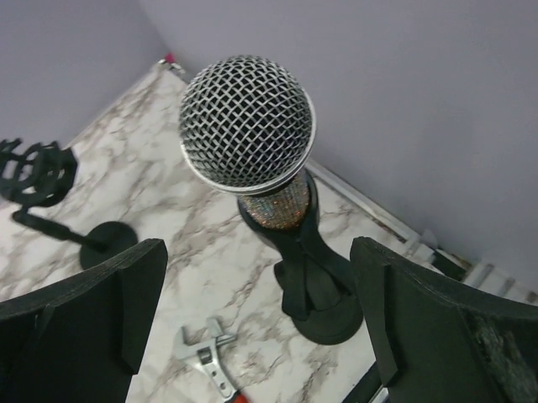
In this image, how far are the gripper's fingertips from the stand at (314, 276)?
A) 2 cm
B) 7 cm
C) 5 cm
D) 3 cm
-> C) 5 cm
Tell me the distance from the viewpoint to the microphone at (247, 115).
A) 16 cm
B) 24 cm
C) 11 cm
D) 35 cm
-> C) 11 cm
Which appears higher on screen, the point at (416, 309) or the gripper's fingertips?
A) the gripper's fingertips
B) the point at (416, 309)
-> A) the gripper's fingertips
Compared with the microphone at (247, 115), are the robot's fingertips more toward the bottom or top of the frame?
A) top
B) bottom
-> B) bottom
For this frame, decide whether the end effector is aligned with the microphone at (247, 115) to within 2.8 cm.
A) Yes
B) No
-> B) No
